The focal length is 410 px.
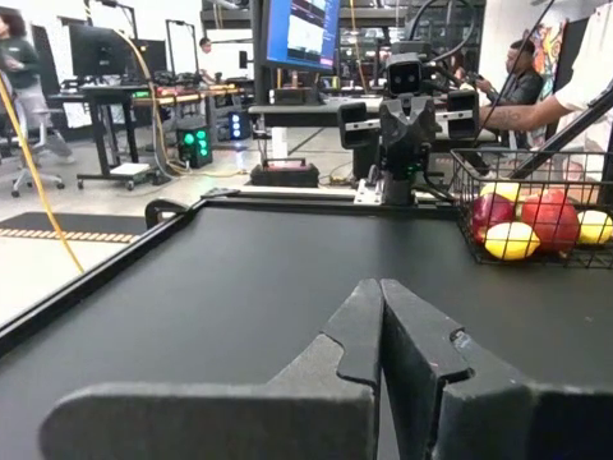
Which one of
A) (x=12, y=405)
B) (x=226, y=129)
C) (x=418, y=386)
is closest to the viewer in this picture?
(x=418, y=386)

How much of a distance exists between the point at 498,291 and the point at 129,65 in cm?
441.3

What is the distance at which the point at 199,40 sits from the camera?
17.214 ft

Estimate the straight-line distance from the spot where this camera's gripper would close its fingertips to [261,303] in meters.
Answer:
0.366

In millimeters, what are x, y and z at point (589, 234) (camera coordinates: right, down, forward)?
(430, 7, 590)

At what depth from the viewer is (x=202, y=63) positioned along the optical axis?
5.392 m

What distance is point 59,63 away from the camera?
4732 millimetres

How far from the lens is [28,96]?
435.2cm

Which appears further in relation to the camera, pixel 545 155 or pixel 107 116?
pixel 107 116

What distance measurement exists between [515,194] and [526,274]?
0.541 ft

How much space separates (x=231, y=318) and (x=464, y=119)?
40.4 cm

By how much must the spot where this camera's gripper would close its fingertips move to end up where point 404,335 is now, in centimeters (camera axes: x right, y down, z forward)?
(-0.1, 0.0, -2.9)

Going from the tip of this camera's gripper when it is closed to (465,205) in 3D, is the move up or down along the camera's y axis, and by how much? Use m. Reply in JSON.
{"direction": "up", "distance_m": 0.065}

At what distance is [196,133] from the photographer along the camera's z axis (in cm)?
481.0

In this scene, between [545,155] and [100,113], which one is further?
[100,113]

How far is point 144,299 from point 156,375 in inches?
5.37

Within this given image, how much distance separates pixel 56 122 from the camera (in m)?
4.679

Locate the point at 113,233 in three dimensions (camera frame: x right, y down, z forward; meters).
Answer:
(-1.355, 0.024, 3.033)

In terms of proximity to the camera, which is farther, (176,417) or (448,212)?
(448,212)

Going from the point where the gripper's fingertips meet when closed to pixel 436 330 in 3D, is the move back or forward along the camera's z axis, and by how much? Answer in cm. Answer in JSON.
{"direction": "back", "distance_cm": 3.4}

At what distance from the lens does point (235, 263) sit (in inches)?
21.97

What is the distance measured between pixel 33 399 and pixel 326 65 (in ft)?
4.941

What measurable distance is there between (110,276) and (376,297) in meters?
0.511

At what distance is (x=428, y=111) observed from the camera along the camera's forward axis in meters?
0.536

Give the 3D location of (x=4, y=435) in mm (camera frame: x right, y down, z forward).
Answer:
(-215, 147, 311)

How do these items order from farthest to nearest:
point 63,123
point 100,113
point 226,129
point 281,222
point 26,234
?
1. point 226,129
2. point 63,123
3. point 100,113
4. point 26,234
5. point 281,222

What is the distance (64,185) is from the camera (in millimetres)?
4194
